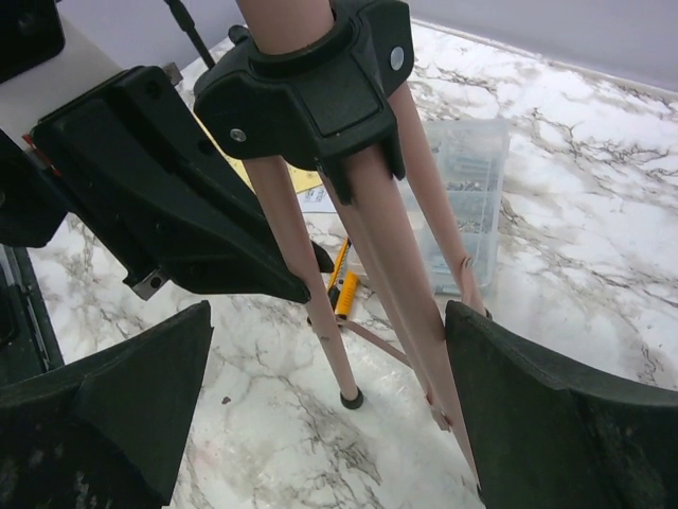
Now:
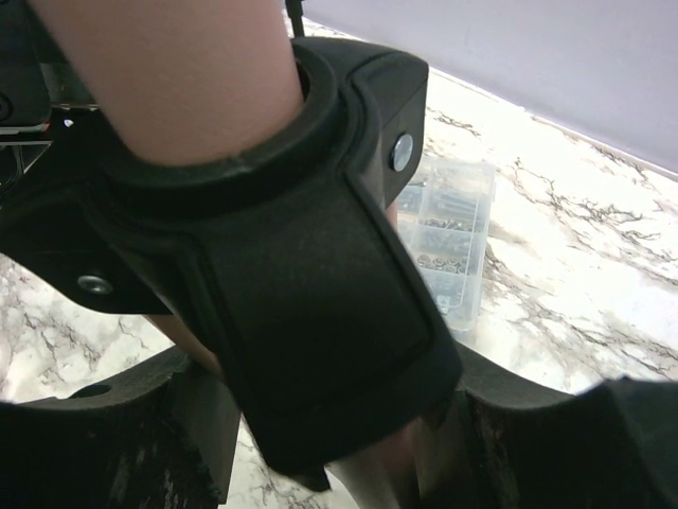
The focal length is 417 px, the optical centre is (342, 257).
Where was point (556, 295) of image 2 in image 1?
[576, 243]
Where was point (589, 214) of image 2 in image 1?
[611, 157]
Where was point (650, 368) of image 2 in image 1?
[673, 305]
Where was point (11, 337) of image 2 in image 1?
[93, 330]
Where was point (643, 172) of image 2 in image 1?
[671, 104]
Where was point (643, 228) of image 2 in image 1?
[669, 164]
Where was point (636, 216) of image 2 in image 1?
[661, 153]
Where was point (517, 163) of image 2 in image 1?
[534, 114]
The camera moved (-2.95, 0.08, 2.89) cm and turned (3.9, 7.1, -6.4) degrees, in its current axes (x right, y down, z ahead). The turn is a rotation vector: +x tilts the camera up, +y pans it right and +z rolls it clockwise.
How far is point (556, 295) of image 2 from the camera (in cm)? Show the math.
In image 1: (576, 243)
Lens distortion: small
Corrected for the turn = (576, 243) rotated by (-3.9, -7.1, 6.4) degrees = (511, 293)
Shift in x = 511 - 556 = -45 px
Pixels from centre = 511 - 342 = 169 px
Depth = (focal length · move right - pixels from centre · move ahead) / shift = (417 · (-2.95) - 169 · 2.89) / (-45) = (-1230.15 - 488.41) / (-45) = -1718.56 / (-45) = 38.2 cm
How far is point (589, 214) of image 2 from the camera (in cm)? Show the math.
In image 1: (611, 157)
Lens distortion: small
Corrected for the turn = (611, 157) rotated by (-3.9, -7.1, 6.4) degrees = (548, 218)
Shift in x = 548 - 589 = -41 px
Pixels from centre = 548 - 342 = 206 px
Depth = (focal length · move right - pixels from centre · move ahead) / shift = (417 · (-2.95) - 206 · 2.89) / (-41) = (-1230.15 - 595.34) / (-41) = -1825.49 / (-41) = 44.5 cm
